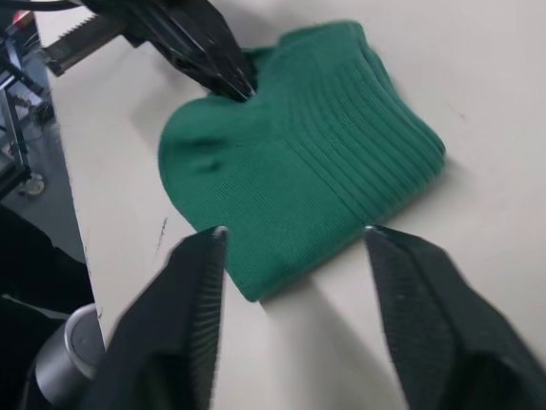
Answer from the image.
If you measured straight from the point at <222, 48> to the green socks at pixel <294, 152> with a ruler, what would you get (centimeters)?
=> approximately 6.5 centimeters
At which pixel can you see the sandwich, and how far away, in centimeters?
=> sandwich not visible
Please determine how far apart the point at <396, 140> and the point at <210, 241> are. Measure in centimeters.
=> approximately 8.1 centimeters
